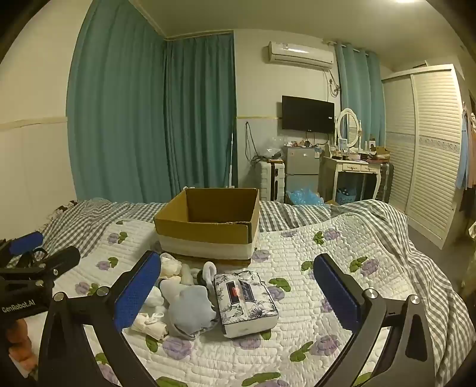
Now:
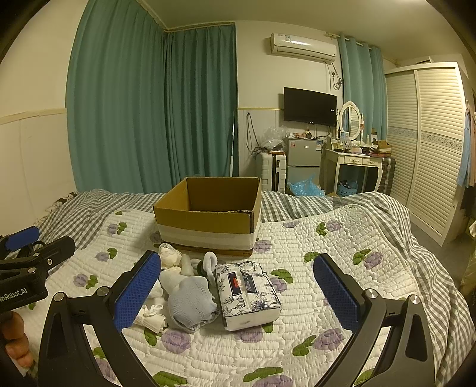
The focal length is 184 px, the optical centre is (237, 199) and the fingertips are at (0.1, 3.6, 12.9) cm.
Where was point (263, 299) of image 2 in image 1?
[260, 307]
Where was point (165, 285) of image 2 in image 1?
[166, 294]
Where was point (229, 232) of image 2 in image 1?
[228, 242]
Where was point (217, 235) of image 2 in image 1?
[216, 246]
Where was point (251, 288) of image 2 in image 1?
[249, 296]
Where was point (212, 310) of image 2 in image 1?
[212, 318]
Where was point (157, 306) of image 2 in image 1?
[158, 314]
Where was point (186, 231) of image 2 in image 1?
[185, 241]
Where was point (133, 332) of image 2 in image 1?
[134, 339]
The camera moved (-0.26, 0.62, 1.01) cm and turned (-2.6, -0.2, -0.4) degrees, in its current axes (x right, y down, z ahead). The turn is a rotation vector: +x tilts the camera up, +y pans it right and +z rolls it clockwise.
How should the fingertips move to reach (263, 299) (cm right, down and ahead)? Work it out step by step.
Same point in image 1: (260, 307)
Lens distortion: too large to triangulate
Depth ≈ 23.0 cm
Right of the camera ≈ 3.6 cm
Down from the camera ≈ 13.9 cm
From the fingertips = (right, down, depth) − fingertips = (3.6, 13.9, 23.0) − (0.1, 3.6, 12.9) = (3.5, 10.3, 10.1) cm
Between the fingers? no
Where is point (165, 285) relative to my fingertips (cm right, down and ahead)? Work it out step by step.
Same point in image 1: (166, 294)
Lens distortion: too large to triangulate
Depth ≈ 27.4 cm
Right of the camera ≈ -12.3 cm
Down from the camera ≈ 14.6 cm
From the fingertips = (right, down, depth) − fingertips = (-12.3, 14.6, 27.4) − (0.1, 3.6, 12.9) = (-12.4, 11.0, 14.5) cm
Between the fingers? no
